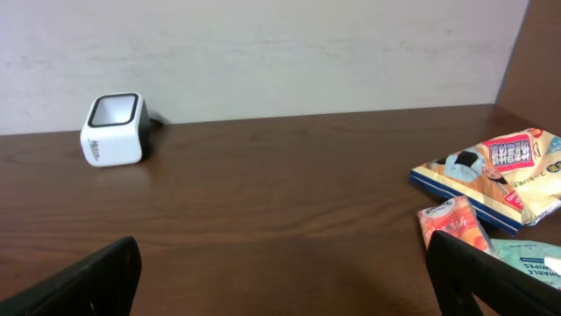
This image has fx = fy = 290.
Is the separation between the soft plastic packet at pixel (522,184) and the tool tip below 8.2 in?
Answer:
No
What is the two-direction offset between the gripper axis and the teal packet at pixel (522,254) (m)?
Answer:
0.229 m right; 0.122 m down
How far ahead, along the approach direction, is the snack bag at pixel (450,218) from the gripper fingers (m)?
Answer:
0.175 m
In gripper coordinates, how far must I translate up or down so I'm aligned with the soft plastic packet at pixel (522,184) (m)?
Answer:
0.113 m down
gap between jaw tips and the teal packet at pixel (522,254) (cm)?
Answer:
29.1 cm
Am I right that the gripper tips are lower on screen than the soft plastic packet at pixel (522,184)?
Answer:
Yes
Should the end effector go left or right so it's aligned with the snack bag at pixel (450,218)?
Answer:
Right
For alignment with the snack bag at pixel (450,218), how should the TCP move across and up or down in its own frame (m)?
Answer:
0.182 m right; 0.113 m down
